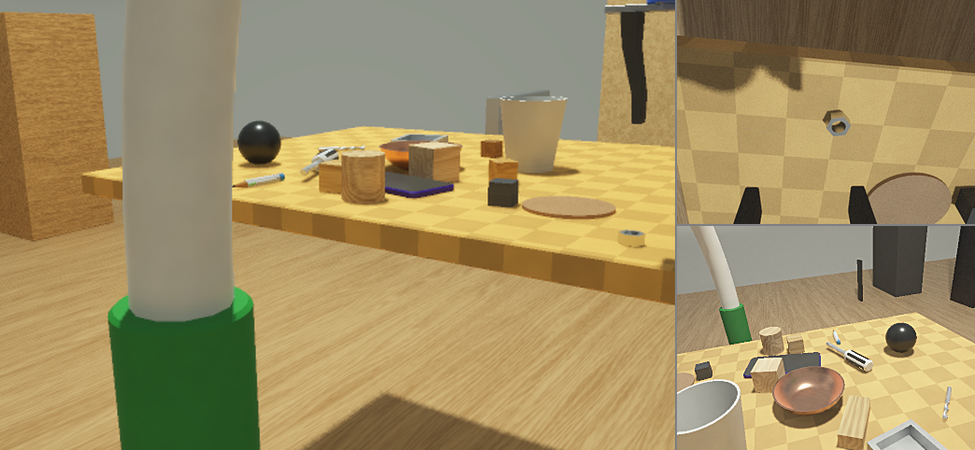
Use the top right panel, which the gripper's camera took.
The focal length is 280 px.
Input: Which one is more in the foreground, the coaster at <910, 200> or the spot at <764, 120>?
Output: spot at <764, 120>
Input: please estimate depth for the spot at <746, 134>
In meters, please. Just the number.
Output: 0.259
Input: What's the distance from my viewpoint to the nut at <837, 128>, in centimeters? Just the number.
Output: 25.6
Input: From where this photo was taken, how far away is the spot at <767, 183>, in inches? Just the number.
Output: 11.6
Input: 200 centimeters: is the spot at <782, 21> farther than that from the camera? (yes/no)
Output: no
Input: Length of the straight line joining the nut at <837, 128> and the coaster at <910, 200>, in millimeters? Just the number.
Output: 129
